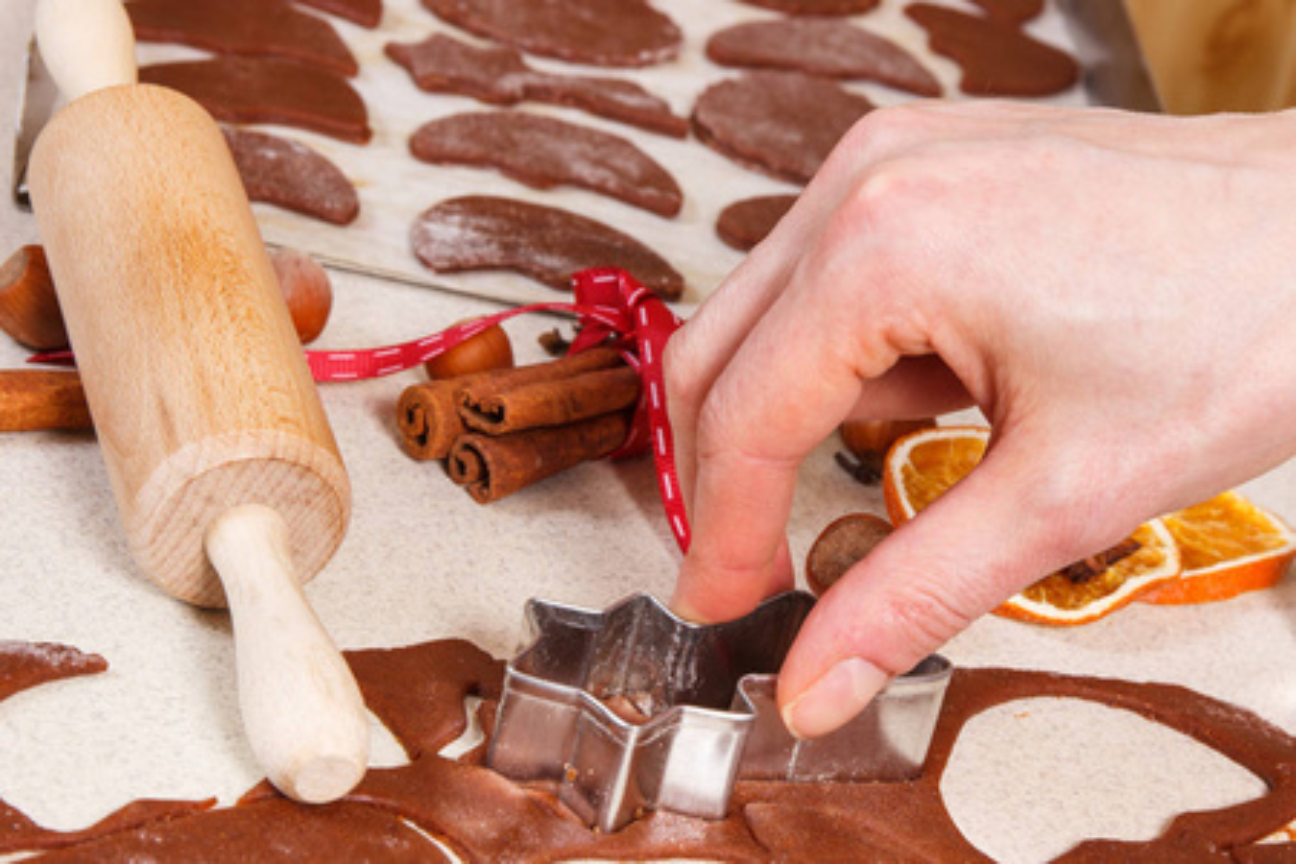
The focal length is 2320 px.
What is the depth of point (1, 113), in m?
0.618
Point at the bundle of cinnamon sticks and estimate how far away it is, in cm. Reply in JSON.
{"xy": [519, 421], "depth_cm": 49.4}
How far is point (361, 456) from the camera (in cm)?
50.9
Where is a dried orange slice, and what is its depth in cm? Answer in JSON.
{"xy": [1052, 591], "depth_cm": 50.5}
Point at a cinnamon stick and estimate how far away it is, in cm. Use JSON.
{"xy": [442, 398], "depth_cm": 49.9}
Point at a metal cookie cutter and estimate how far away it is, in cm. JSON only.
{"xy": [684, 712], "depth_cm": 41.6}
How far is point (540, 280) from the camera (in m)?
0.586
